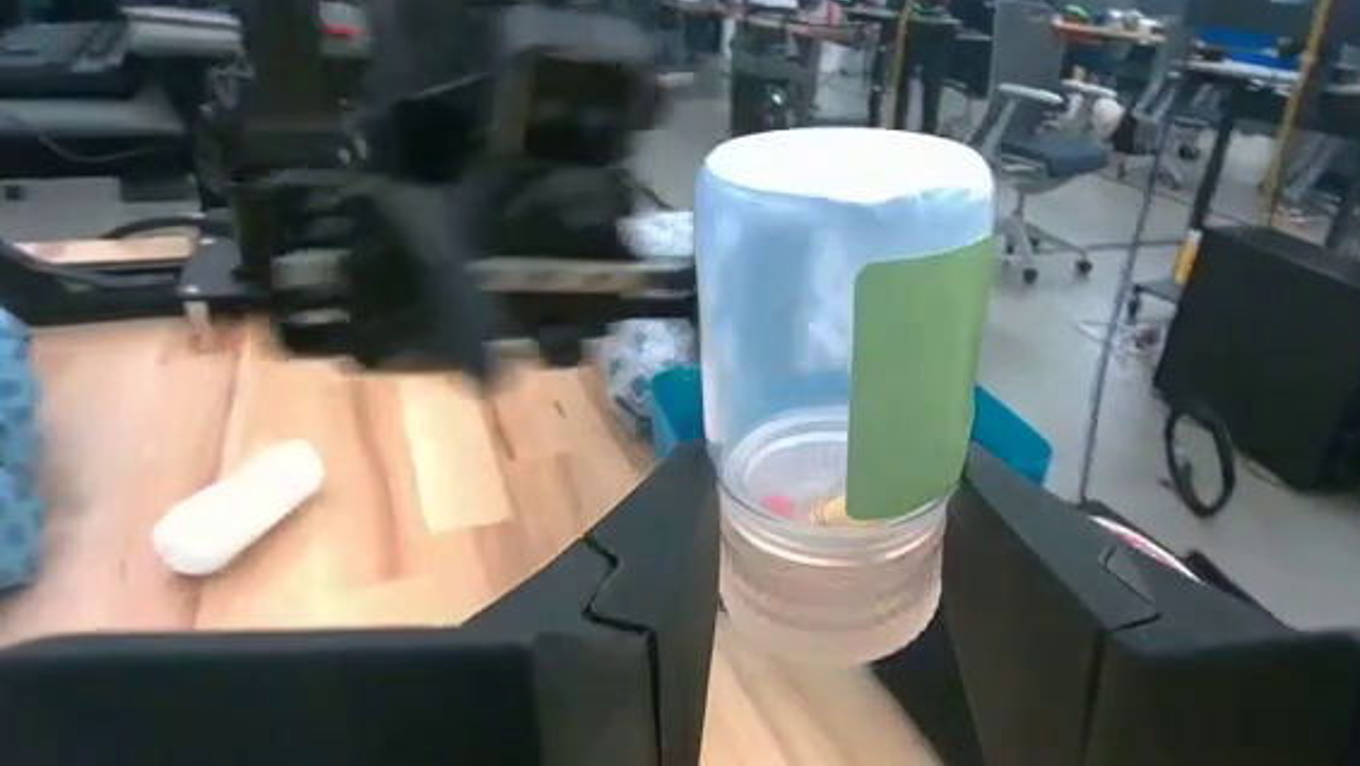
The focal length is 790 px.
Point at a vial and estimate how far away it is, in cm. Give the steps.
Location: (838, 381)
Opposite edges: (704, 396), (973, 396)
Size in pixels = 973 - 704 = 269 px
Physical size: about 3.1 cm
Depth = focal length * physical size / size in pixels = 790 * 3.1 / 269 = 9.1 cm
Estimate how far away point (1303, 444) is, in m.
2.018
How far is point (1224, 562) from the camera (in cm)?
177.5
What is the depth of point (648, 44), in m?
0.272
